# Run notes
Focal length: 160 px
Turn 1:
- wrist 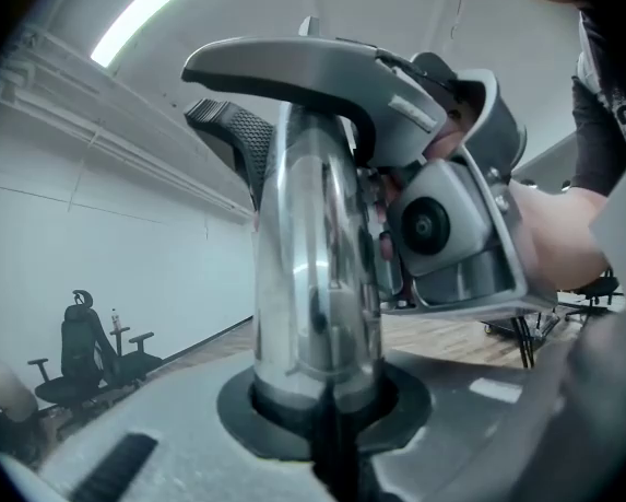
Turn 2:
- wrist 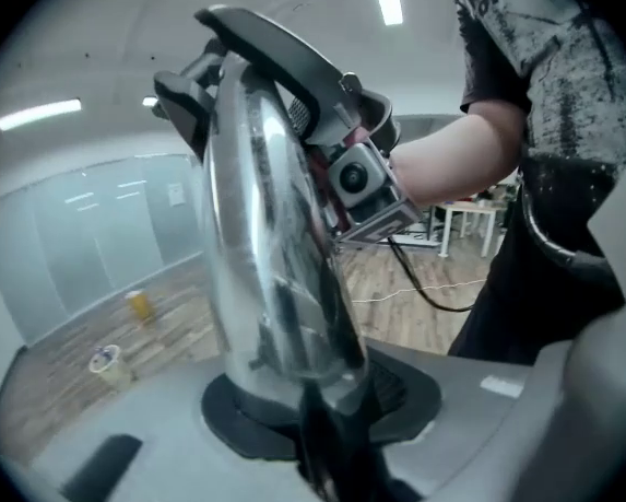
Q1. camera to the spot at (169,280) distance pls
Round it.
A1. Depth: 2.2 meters.

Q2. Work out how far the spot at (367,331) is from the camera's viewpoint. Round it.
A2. 1.0 meters.

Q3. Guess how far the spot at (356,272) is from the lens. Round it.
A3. The camera is 1.9 meters from the spot at (356,272).

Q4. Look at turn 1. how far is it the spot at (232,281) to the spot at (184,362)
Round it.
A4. It's about 1.9 meters.

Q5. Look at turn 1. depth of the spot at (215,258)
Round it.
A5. It's 3.0 meters away.

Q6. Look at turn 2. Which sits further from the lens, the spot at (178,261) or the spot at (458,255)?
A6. The spot at (178,261) is farther.

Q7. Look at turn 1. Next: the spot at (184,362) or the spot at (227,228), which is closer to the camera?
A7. the spot at (184,362)

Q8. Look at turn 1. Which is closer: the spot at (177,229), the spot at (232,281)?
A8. The spot at (177,229), I think.

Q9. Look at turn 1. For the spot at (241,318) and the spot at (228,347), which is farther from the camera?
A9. That's the spot at (241,318).

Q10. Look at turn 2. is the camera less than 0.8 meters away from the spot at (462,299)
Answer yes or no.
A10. no

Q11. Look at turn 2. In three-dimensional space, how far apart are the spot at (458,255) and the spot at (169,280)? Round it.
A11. Around 4.5 meters.

